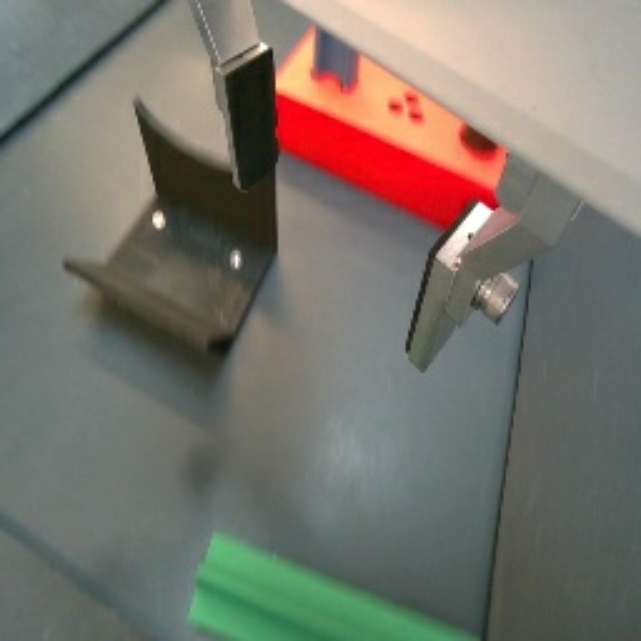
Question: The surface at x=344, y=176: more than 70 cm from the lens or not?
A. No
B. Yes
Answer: A

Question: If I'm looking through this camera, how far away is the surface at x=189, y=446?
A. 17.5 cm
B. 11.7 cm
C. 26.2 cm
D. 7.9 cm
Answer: C

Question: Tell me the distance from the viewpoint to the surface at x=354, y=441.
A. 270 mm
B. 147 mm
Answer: A

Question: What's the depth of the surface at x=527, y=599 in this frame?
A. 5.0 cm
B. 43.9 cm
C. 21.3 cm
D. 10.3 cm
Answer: C

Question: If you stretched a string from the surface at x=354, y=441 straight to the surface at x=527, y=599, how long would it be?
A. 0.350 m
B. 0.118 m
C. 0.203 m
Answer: B

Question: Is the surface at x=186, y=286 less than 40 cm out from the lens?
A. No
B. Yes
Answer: B

